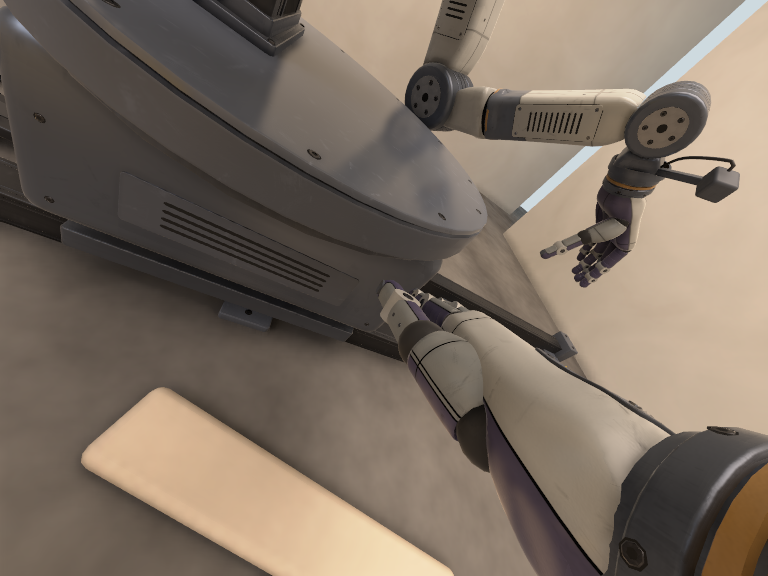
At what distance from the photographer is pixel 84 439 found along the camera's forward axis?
0.726 ft

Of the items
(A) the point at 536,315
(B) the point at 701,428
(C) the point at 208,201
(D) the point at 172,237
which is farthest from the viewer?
(A) the point at 536,315

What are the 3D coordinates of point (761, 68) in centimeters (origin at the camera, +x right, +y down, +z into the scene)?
(115.9, -67.4, 87.5)

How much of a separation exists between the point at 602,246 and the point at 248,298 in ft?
1.842

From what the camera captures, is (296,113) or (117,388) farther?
(117,388)

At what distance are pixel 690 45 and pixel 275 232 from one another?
7.600 ft

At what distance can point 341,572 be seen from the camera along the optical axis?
24.5cm

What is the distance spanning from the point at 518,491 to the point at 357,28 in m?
1.798

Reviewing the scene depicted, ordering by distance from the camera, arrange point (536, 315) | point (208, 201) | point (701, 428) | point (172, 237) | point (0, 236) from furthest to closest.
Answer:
point (536, 315) > point (701, 428) > point (0, 236) > point (172, 237) > point (208, 201)

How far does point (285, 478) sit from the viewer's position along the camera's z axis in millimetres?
263

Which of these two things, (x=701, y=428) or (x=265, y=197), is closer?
(x=265, y=197)

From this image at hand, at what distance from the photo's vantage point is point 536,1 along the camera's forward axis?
1293mm

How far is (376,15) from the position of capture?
1307mm

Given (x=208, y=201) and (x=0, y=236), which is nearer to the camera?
(x=208, y=201)

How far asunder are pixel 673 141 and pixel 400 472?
50.3 centimetres

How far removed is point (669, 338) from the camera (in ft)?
2.650

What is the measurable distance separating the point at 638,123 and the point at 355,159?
0.363m

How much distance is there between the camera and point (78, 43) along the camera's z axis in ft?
0.426

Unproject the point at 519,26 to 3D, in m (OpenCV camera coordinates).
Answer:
(0.642, -1.239, 1.350)

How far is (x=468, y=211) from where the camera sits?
28.8cm

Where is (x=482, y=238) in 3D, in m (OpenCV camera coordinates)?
(0.431, -0.217, 1.247)

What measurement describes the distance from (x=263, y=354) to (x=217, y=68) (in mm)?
283

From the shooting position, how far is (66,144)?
191mm
